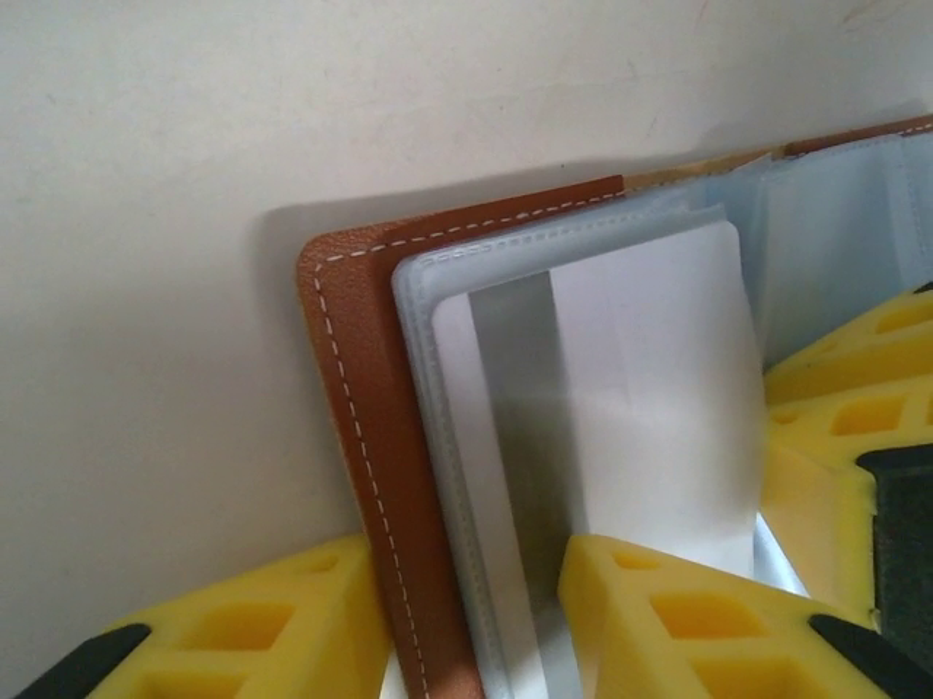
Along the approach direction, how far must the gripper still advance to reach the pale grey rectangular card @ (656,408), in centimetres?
Moving straight along its axis, the tool tip reaches the level of the pale grey rectangular card @ (656,408) after 1.5 cm.
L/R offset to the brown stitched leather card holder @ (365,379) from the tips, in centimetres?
The lateral move that lines the hand up with the brown stitched leather card holder @ (365,379) is 1.6 cm left.
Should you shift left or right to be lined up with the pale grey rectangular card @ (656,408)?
Aligning the TCP with the pale grey rectangular card @ (656,408) requires a shift to the right.
